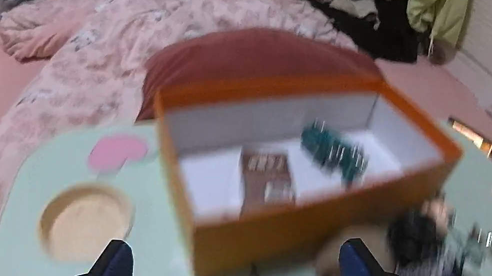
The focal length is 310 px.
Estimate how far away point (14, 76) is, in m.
0.659
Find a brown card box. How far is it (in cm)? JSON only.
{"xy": [268, 178], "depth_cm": 23.6}
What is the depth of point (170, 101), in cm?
23.7
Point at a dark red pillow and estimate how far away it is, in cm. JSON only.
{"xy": [261, 55], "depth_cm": 35.4}
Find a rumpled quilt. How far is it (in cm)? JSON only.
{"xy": [116, 46], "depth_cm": 62.8}
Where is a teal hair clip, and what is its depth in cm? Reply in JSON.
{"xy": [330, 150], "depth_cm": 26.4}
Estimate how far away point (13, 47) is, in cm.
74.8
